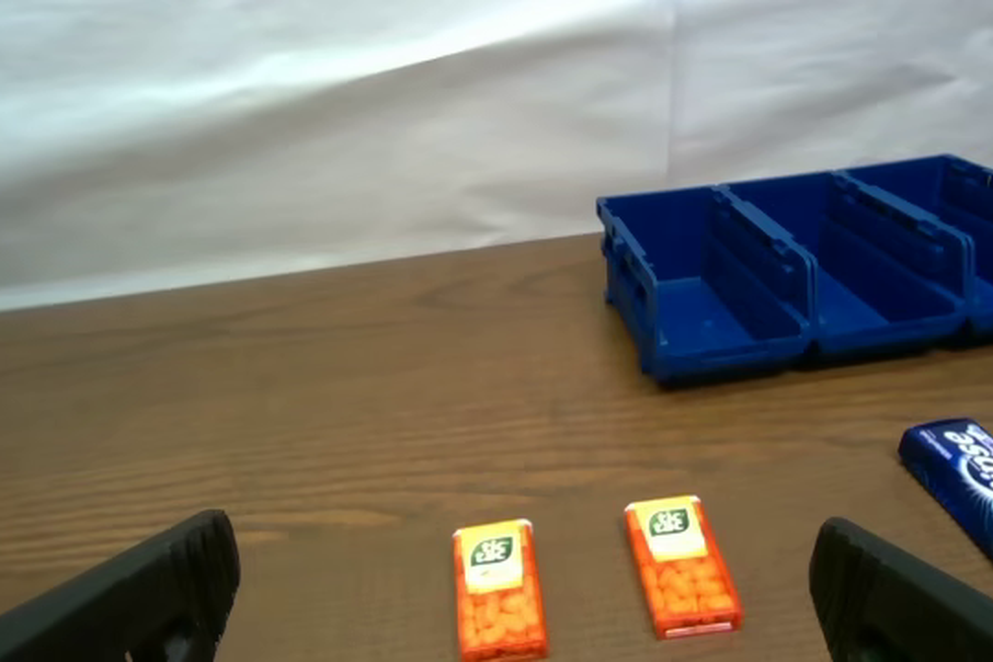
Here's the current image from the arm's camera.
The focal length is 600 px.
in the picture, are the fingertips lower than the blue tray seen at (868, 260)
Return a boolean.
true
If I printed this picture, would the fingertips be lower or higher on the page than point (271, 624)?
higher
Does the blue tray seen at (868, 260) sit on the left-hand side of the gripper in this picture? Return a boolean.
false
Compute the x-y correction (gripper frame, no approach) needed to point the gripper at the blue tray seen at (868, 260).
right by 24.3cm, down by 7.5cm
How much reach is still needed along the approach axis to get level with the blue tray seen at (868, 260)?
around 36.4cm
